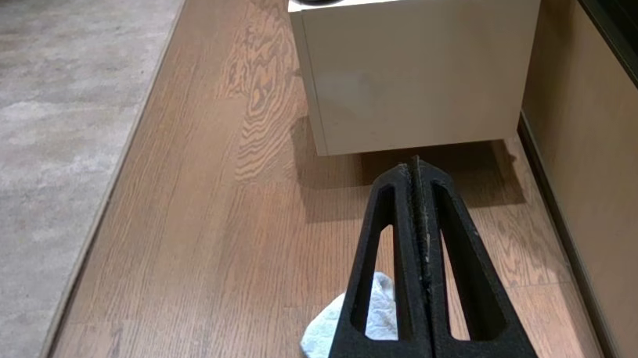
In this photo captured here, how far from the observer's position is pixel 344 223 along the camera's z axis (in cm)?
96.4

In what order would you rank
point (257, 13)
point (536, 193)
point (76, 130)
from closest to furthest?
point (536, 193) → point (76, 130) → point (257, 13)

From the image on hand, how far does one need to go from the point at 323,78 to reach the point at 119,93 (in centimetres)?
76.0

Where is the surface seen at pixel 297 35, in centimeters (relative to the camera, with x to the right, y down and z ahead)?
(-3.3, -21.8, 77.8)

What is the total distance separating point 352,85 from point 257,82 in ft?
1.806

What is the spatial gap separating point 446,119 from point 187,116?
668mm

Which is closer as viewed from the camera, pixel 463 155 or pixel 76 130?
pixel 463 155

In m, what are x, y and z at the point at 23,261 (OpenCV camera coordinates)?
(-0.566, 0.159, 1.012)

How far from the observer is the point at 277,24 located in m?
1.539

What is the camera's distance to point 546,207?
926 millimetres

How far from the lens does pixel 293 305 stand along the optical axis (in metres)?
0.858

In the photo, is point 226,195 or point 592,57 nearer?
point 592,57

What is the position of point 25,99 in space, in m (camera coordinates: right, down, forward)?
(-0.770, -0.208, 1.404)

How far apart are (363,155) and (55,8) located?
4.195 ft

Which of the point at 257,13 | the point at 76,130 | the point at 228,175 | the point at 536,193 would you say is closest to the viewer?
the point at 536,193

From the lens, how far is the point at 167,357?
0.831 m

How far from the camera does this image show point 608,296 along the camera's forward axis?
70.0cm

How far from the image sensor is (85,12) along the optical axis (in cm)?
172.1

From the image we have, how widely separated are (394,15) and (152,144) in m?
0.697

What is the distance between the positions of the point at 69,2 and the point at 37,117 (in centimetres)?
62.9

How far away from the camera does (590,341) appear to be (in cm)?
73.4

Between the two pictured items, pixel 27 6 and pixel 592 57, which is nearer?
pixel 592 57

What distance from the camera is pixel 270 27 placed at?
152.5cm
